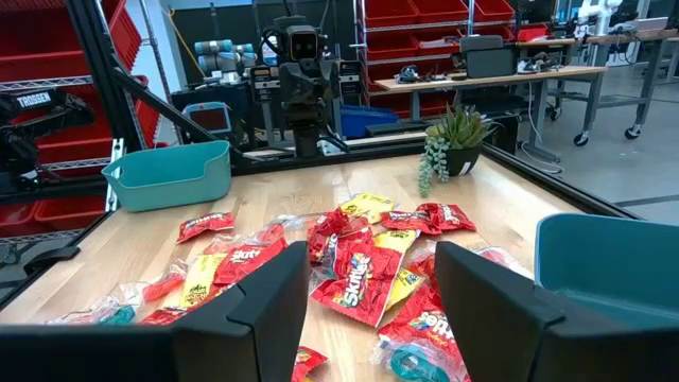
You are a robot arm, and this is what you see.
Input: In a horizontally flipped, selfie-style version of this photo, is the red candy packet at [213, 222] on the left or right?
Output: Right
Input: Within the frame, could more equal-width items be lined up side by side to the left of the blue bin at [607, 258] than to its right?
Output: Yes
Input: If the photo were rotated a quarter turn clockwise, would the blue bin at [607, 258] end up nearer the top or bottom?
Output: Bottom
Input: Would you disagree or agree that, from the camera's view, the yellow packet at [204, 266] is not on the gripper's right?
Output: Agree
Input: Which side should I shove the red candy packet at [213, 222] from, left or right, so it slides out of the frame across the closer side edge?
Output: Right
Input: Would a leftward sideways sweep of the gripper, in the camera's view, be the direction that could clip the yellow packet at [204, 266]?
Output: Yes
